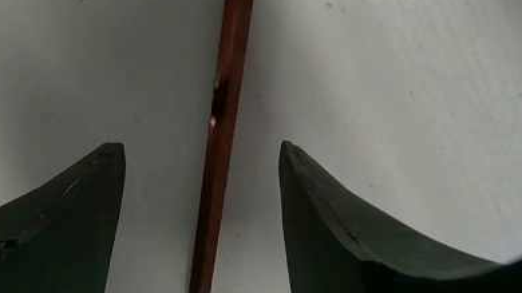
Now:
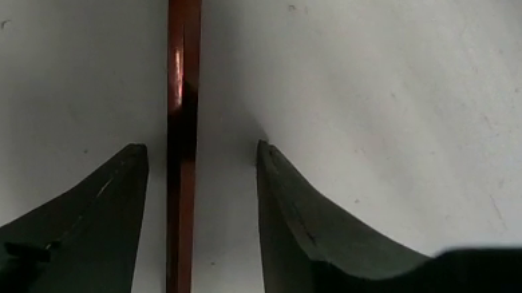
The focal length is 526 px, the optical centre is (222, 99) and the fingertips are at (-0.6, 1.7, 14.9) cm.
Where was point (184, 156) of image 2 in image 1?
[224, 133]
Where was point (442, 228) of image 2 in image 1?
[448, 218]
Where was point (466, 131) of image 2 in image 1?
[474, 129]
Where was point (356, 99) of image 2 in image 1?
[379, 92]
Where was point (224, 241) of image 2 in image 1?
[250, 213]
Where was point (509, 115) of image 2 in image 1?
[512, 117]
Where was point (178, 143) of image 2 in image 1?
[222, 121]
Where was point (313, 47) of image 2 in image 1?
[345, 42]
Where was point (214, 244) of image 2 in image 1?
[241, 214]
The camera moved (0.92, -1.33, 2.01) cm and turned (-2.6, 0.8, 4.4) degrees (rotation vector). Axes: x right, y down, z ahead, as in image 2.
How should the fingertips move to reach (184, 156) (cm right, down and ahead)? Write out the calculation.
Same point in image 1: (224, 133)
Lens distortion: small
Corrected for the turn = (224, 133) rotated by (2.6, -0.8, -4.4) degrees = (218, 109)
Parallax in y = 109 − 156 = -47 px
Pixels from centre = 109 − 99 = 10 px
Depth = (focal length × move down − pixels from centre × move ahead) ÷ parallax = (526 × (-1.33) − 10 × 2.01) ÷ (-47) = (-699.58 − 20.1) ÷ (-47) = -719.68 ÷ (-47) = 15.3 cm
Right of the camera = (x − centre x) × depth ÷ focal length = (184 − 222) × 15.3 ÷ 526 = -1.1 cm
Down from the camera = (y − centre y) × depth ÷ focal length = (156 − 99) × 15.3 ÷ 526 = 1.7 cm
From the fingertips = (right, down, depth) − fingertips = (-1.1, 1.7, 15.3) − (-0.6, 1.7, 14.9) = (-0.5, 0.0, 0.4) cm
Between the fingers? yes
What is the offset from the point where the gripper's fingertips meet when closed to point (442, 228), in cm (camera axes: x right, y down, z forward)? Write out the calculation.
Same point in image 1: (448, 218)
Lens distortion: small
Corrected for the turn = (448, 218) rotated by (2.6, -0.8, -4.4) degrees = (445, 175)
Parallax in y = 175 − 228 = -53 px
Pixels from centre = 175 − 99 = 76 px
Depth = (focal length × move down − pixels from centre × move ahead) ÷ parallax = (526 × (-1.33) − 76 × 2.01) ÷ (-53) = (-699.58 − 152.76) ÷ (-53) = -852.34 ÷ (-53) = 16.1 cm
Right of the camera = (x − centre x) × depth ÷ focal length = (442 − 222) × 16.1 ÷ 526 = 6.7 cm
Down from the camera = (y − centre y) × depth ÷ focal length = (228 − 99) × 16.1 ÷ 526 = 3.9 cm
From the fingertips = (right, down, depth) − fingertips = (6.7, 3.9, 16.1) − (-0.6, 1.7, 14.9) = (7.3, 2.2, 1.2) cm
Between the fingers? no
